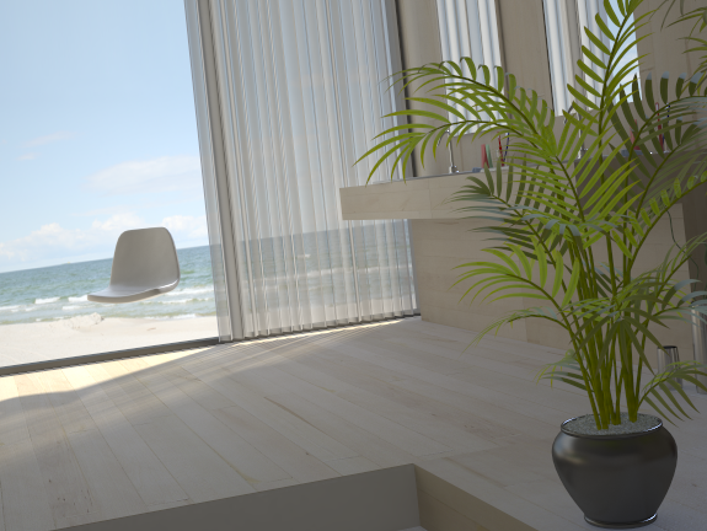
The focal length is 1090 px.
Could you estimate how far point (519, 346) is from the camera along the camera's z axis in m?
4.85

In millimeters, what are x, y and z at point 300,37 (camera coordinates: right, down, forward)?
(-288, -1243, 5863)

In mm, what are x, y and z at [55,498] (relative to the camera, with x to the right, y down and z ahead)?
(-819, 639, 3006)

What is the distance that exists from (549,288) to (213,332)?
462 inches

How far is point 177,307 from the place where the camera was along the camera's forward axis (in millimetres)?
15922

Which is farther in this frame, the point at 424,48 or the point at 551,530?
the point at 424,48

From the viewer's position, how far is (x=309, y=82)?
5.86 meters

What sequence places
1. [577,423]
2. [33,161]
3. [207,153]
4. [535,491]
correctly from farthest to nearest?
[33,161] → [207,153] → [535,491] → [577,423]

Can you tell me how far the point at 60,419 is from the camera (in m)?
4.16

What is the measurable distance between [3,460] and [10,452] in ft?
0.34

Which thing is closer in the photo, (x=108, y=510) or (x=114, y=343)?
(x=108, y=510)

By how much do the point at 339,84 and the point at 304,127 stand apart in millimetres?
341

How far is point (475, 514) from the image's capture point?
105 inches

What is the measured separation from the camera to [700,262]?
3.77 m

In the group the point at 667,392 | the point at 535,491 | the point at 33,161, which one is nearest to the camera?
the point at 667,392

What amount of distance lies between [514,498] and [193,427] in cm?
149

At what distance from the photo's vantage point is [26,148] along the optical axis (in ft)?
50.2

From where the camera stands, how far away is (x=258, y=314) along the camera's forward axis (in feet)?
19.3

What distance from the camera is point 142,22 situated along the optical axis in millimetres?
15619

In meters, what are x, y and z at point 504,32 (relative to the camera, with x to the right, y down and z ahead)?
(0.70, -1.08, 5.03)

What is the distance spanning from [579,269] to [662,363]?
54.5 inches

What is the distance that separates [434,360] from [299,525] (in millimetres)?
1853

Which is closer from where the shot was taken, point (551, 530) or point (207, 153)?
point (551, 530)
